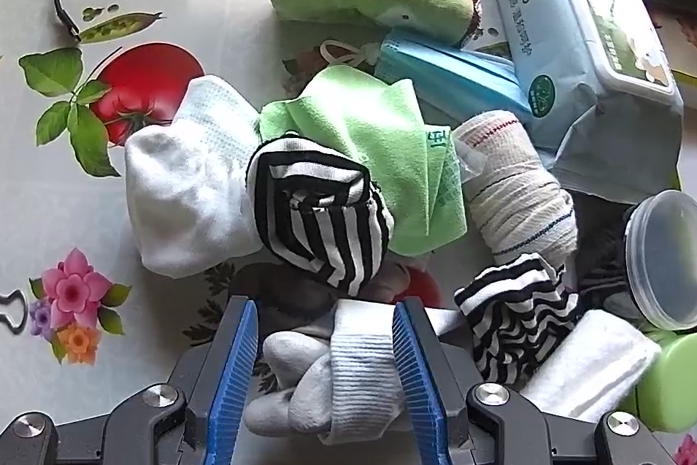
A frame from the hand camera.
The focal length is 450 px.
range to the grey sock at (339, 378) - 15.7 cm
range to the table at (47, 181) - 21.3 cm
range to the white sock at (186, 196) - 17.4 cm
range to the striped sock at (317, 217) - 16.8 cm
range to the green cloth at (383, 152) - 19.3 cm
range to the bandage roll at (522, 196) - 18.7 cm
